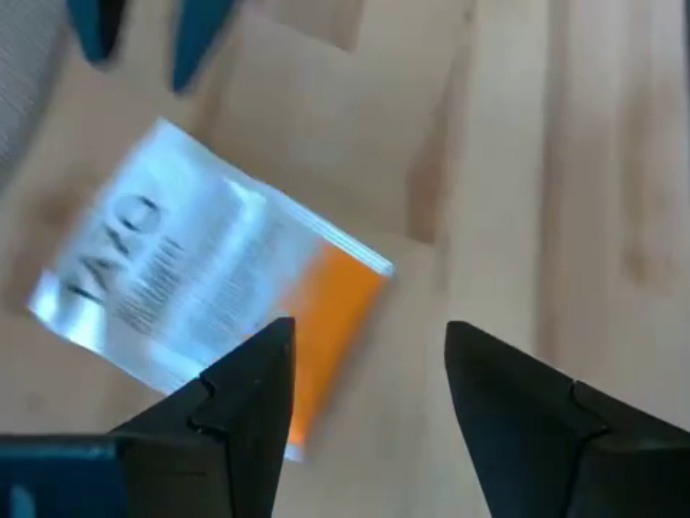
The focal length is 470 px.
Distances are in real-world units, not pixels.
line length point (505, 446) to point (285, 193): 9.9 cm
line length point (114, 114) to point (591, 469): 14.2 cm
line length point (486, 357) to point (193, 344): 7.9 cm
viewer distance to point (505, 446): 7.9 cm
